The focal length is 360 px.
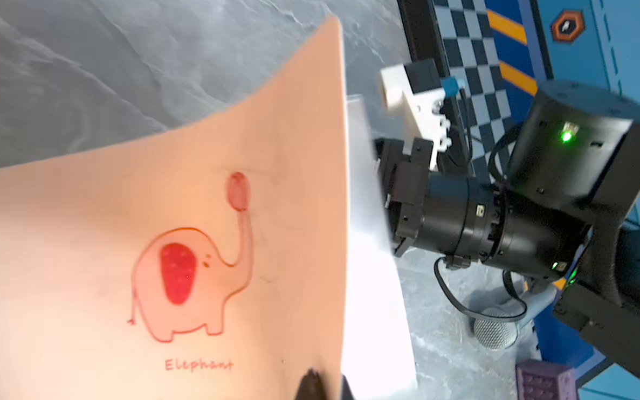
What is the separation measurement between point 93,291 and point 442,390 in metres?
0.367

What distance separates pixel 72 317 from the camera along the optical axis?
0.205m

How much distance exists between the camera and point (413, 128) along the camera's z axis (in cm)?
28.9

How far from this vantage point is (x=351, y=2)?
1.269 ft

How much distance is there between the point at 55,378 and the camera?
0.655 ft

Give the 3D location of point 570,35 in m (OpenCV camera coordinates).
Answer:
(0.371, -0.228, 0.520)

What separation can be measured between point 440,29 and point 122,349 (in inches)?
16.80

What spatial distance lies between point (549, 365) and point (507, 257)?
363 mm

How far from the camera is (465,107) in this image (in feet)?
1.413

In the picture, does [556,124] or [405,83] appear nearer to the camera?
[556,124]

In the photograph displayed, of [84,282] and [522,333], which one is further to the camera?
[522,333]

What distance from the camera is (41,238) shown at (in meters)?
0.202

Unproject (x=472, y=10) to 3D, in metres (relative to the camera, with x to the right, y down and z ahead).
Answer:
(0.207, -0.240, 0.478)

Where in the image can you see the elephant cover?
(132, 261)

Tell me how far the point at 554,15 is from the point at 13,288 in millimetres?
684

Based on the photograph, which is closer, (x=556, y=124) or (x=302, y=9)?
(x=556, y=124)

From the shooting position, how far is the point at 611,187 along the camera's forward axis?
20.3cm

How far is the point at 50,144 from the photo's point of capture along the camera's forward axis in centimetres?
21.2
